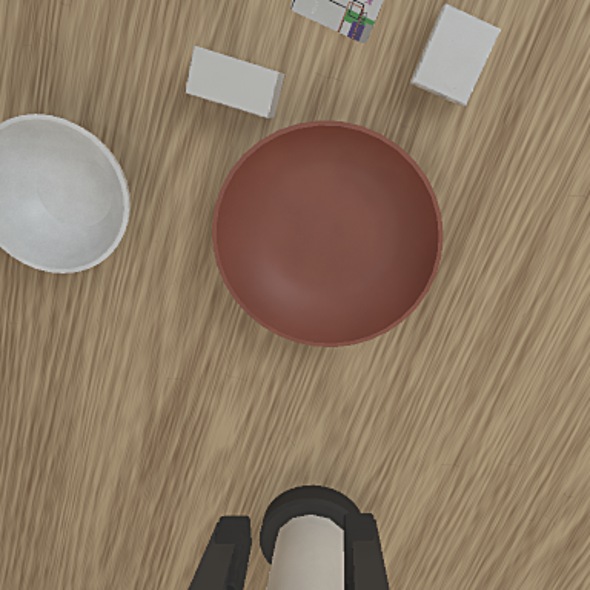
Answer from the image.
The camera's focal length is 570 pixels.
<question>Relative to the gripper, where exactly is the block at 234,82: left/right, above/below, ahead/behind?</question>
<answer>5.4 cm to the left, 10.1 cm up and 27.5 cm forward to reach the block at 234,82.</answer>
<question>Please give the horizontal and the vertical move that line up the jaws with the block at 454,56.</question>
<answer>8.3 cm to the right and 11.6 cm up in the gripper's own frame.</answer>
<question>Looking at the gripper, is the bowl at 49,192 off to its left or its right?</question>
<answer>Should be left.</answer>
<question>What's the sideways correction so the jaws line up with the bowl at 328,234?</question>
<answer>About 0.4 cm to the right, I think.</answer>
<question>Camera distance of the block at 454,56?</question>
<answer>Roughly 35.4 cm.</answer>
